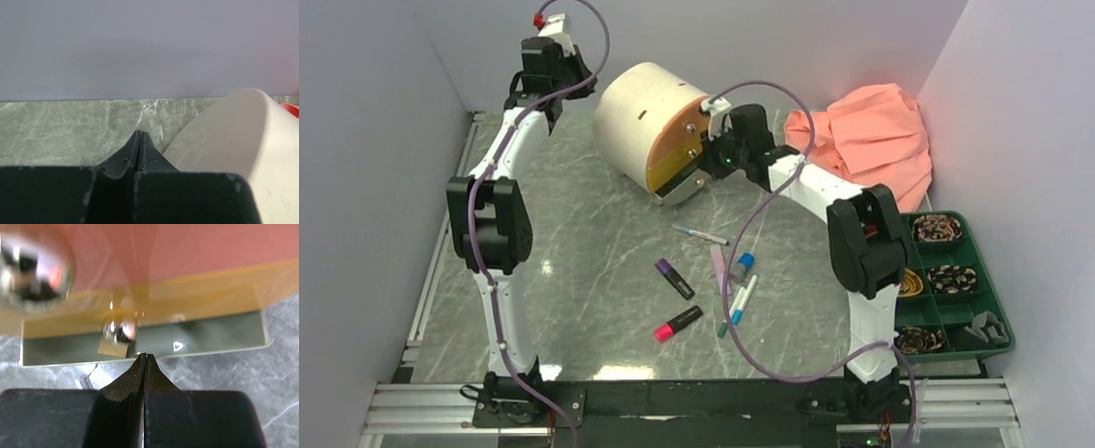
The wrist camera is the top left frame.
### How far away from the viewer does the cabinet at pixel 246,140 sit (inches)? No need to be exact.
Around 6 inches.

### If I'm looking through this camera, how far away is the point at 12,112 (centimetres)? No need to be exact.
That's 31 centimetres.

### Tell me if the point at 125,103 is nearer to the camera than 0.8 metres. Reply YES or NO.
YES

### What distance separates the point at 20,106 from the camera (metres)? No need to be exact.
Estimated at 0.31 metres.

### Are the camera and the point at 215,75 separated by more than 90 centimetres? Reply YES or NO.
NO

